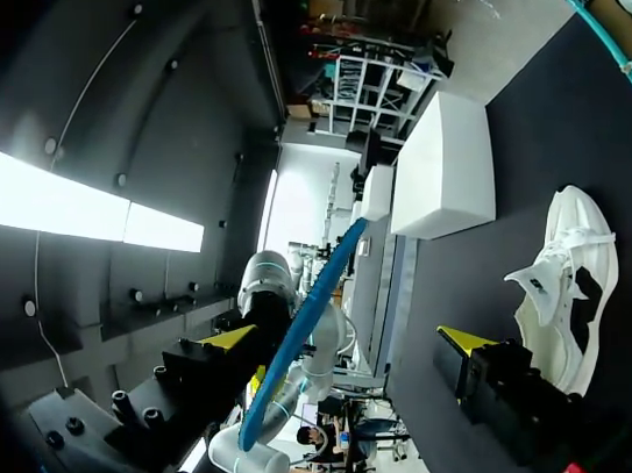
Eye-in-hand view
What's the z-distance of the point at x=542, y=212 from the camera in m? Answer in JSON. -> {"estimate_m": 0.27}
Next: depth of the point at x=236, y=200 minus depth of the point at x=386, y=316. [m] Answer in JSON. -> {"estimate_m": 3.64}
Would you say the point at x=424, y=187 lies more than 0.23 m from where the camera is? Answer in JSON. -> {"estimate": true}
